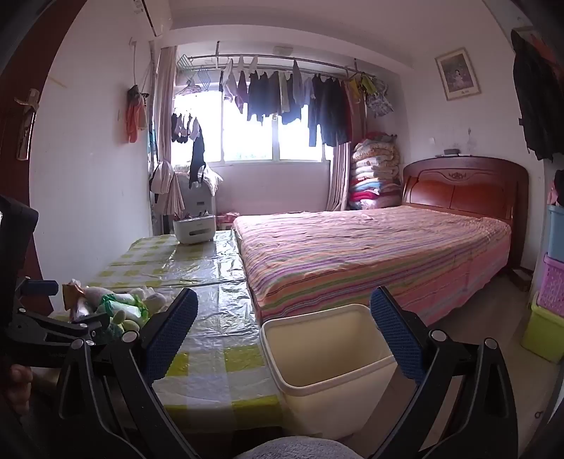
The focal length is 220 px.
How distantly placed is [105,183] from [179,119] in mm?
1225

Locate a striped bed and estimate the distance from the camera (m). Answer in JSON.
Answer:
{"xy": [370, 254], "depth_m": 0.711}

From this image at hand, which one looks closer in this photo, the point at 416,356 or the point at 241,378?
the point at 416,356

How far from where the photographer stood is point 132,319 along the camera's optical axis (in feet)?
0.890

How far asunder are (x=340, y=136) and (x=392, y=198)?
1.056m

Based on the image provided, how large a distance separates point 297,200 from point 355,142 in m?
1.264

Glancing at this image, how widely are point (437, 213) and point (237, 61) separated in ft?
8.894

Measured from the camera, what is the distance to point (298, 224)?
51.87 inches

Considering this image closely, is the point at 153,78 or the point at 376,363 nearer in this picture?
the point at 376,363

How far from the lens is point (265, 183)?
3.000 meters

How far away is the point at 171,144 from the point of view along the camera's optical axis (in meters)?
1.786

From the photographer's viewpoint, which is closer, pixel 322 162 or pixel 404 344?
pixel 404 344

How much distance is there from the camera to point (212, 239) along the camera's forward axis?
1.044m

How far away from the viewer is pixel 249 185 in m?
2.944

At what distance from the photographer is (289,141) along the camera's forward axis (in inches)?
118.34

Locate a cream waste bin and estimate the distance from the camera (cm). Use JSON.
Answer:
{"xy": [317, 357], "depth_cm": 37.2}

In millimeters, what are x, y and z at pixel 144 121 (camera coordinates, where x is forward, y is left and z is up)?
(1170, 987, 787)

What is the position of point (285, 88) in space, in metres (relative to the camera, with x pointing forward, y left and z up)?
(2.182, -0.030, 1.694)

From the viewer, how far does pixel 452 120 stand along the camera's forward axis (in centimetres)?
156.7
